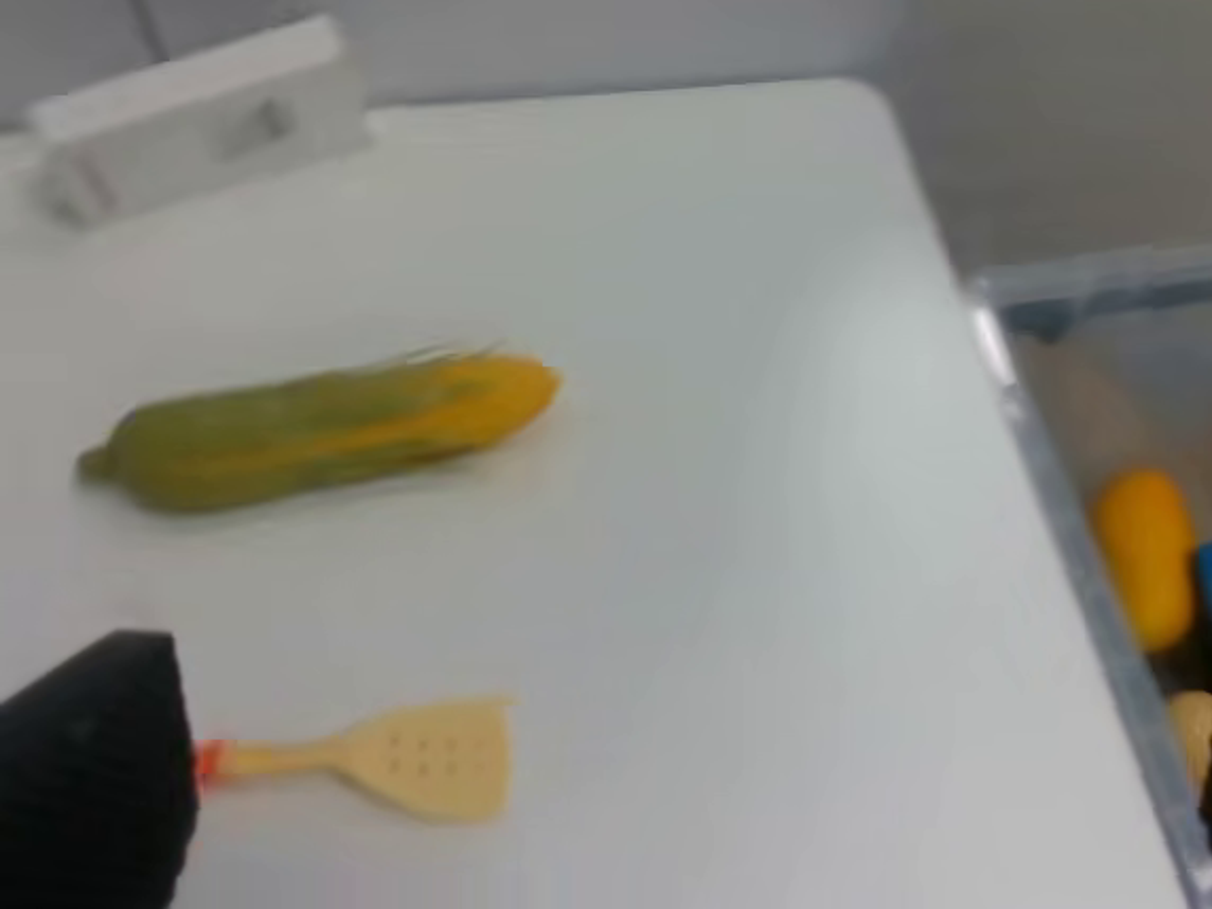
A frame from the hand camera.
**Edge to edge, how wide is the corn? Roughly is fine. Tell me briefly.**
roughly 0.05 metres

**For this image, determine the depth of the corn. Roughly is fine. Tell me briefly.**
0.55 metres.

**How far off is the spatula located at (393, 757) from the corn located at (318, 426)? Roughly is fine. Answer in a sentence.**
It's about 0.14 metres.

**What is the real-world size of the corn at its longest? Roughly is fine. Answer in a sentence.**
I'd put the corn at 0.21 metres.

